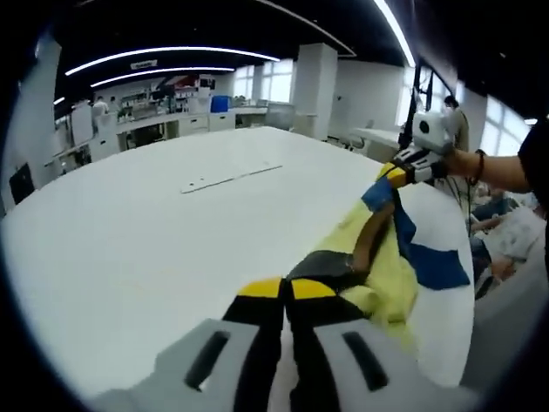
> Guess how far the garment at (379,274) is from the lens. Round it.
about 17cm
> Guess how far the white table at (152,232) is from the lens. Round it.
about 26cm
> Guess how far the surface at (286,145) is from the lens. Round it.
about 74cm
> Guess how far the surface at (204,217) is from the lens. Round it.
about 30cm
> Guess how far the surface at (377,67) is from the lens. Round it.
about 301cm
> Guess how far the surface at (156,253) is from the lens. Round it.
about 22cm
